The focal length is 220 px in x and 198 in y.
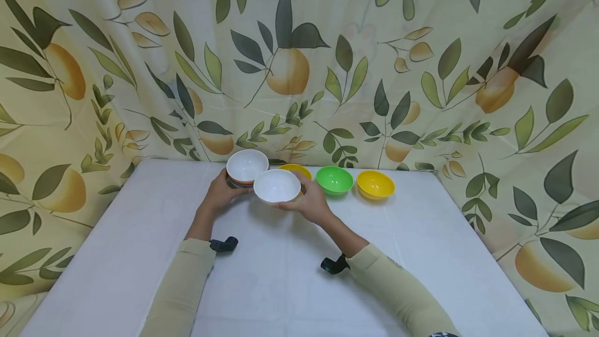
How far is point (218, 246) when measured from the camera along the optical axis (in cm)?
49.3

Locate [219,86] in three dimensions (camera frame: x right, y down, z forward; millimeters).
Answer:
(-162, -209, 514)

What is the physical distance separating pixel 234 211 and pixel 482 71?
2.411ft

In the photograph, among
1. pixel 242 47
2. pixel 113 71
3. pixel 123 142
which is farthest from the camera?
pixel 123 142

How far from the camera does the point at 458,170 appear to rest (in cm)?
67.7

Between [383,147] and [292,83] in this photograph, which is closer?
[292,83]

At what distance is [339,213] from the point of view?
0.637 metres

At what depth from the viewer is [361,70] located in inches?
20.31

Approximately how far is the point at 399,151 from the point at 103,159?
826mm

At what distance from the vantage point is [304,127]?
0.619 meters

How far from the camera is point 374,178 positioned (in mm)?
677

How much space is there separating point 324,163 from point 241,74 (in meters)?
0.397

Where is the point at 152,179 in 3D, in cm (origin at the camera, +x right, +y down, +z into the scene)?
(-40.4, 3.4, 65.8)

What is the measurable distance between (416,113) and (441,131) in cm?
12.8

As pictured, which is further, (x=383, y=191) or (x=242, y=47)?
(x=383, y=191)

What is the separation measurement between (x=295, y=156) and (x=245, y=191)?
21.4 cm

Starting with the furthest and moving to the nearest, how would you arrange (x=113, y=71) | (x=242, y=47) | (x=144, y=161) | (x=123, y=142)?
(x=144, y=161)
(x=123, y=142)
(x=113, y=71)
(x=242, y=47)

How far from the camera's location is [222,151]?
0.682m

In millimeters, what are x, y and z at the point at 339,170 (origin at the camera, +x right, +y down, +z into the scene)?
(156, 7, 701)

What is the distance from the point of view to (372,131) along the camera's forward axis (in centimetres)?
66.5

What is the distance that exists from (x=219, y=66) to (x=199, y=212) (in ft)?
1.170

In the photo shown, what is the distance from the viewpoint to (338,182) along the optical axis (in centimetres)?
68.8
